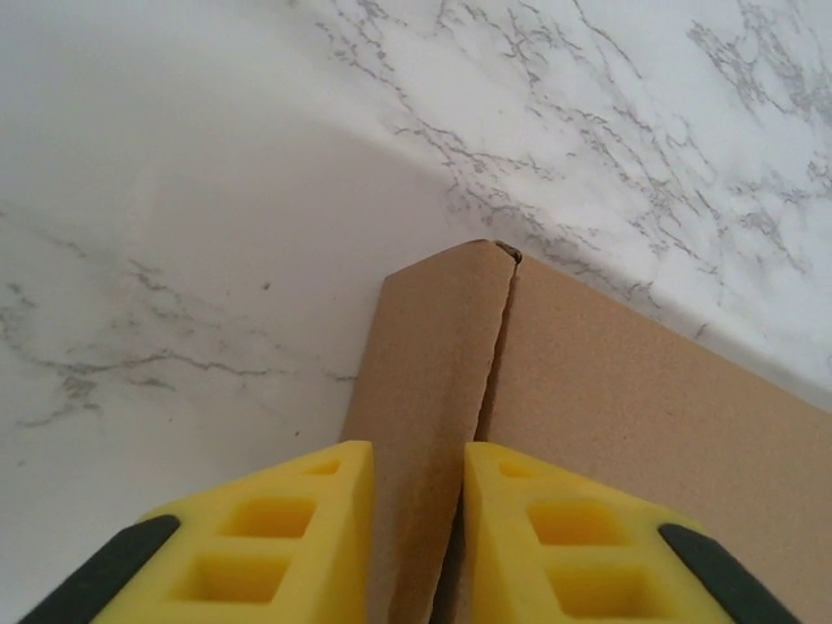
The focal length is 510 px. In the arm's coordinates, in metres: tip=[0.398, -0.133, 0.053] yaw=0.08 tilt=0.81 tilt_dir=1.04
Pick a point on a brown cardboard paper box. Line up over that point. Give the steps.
Brown cardboard paper box: pixel (492, 347)
Going straight down, the gripper lands at: (419, 468)
Gap right in the image ≈ 0.012 m
Gap up in the image ≈ 0.023 m
Image right, in the arm's axes = (cos(yaw), sin(yaw)) = (cos(0.08), sin(0.08)) = (0.997, 0.080)
Image up, in the arm's axes = (-sin(yaw), cos(yaw)) = (-0.080, 0.997)
Move = gap right × image right + gap up × image up = 0.012 × (0.997, 0.080) + 0.023 × (-0.080, 0.997) = (0.010, 0.024) m
Goal = tip + move = (0.398, -0.133) + (0.010, 0.024) = (0.408, -0.109) m
Distance to move = √(0.010² + 0.024²) = 0.026 m
Already lined up (within 0.02 m)? 0.026 ≥ 0.02, so no
